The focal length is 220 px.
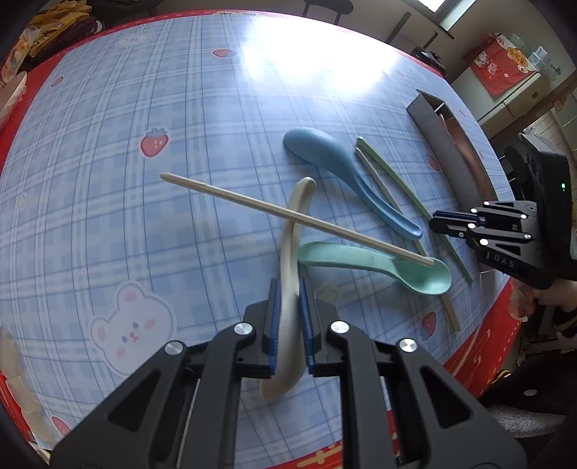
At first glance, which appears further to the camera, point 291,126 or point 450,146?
point 450,146

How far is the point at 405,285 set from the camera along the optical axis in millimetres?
157

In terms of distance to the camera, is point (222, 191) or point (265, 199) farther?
point (265, 199)

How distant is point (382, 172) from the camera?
20.5 cm

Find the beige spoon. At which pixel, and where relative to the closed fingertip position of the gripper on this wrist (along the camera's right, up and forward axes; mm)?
(290, 259), offset (2, 17, 6)

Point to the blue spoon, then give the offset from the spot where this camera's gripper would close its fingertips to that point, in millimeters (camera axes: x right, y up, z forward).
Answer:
(335,162), offset (38, 90, 39)

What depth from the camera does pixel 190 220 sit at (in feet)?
0.451

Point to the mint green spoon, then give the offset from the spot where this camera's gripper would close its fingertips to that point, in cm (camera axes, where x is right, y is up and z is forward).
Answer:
(378,264), offset (6.6, 1.0, 2.2)

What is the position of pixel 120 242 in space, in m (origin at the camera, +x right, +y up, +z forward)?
(-0.113, -0.007, 0.118)

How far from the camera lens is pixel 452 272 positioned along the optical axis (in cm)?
20.0

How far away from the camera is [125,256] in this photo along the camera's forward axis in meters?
0.117

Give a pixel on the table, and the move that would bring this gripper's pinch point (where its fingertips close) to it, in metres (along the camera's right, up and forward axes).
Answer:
(144, 91), offset (-0.145, 0.177, 0.024)

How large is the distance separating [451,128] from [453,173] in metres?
0.117

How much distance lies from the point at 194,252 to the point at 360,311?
125 millimetres

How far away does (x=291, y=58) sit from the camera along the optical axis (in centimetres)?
23.1

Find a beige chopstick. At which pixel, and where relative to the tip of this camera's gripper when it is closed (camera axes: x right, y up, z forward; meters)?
(288, 215), offset (0.000, 0.045, 0.006)

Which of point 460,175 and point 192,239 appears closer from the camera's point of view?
point 192,239

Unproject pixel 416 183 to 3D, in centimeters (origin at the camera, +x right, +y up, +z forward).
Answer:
(14.6, 5.5, 21.9)

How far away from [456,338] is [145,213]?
0.324 metres

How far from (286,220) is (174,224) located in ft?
0.248

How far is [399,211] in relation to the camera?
19.5cm

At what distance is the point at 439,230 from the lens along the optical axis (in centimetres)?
19.4
